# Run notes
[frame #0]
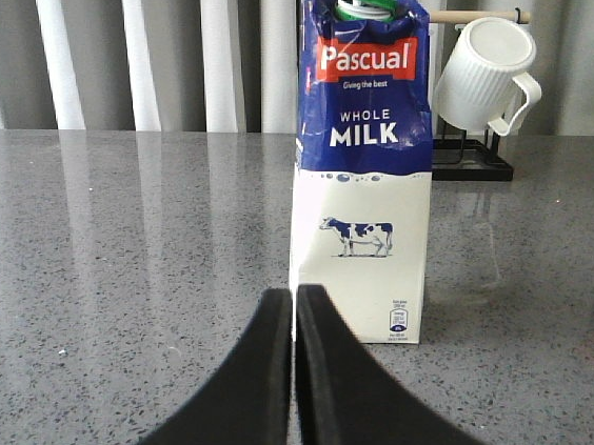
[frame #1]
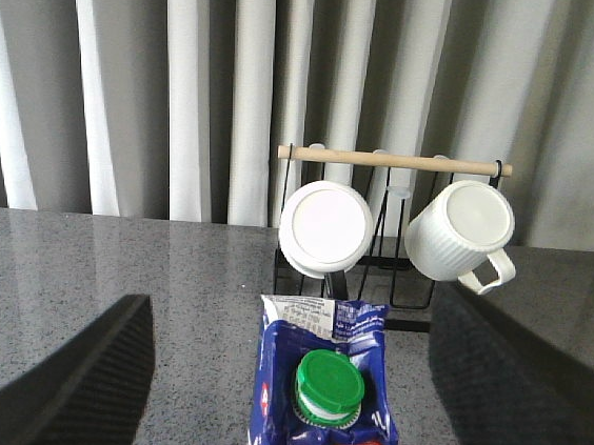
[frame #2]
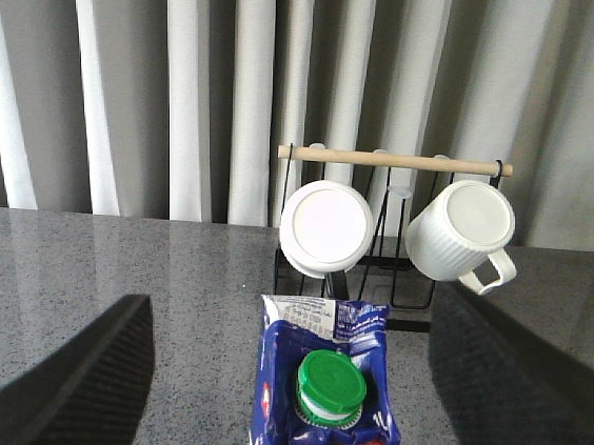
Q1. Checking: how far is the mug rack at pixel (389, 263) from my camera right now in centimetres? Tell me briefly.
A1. 66.5 centimeters.

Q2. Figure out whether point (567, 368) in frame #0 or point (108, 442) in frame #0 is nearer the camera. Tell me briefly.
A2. Point (108, 442) in frame #0.

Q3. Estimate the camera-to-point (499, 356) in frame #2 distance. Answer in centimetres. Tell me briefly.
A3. Looks like 8.6 centimeters.

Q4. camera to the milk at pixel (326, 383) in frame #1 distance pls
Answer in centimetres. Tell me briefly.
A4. About 22.5 centimeters.

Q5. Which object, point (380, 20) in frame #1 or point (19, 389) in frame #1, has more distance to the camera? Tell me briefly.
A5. Point (380, 20) in frame #1 is further.

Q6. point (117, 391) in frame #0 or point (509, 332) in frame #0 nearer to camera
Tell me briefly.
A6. The closer one is point (117, 391) in frame #0.

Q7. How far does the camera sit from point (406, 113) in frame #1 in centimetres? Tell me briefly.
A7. Close to 65.6 centimeters.

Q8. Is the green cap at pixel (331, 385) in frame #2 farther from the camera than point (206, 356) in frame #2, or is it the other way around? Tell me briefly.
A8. Probably point (206, 356) in frame #2.

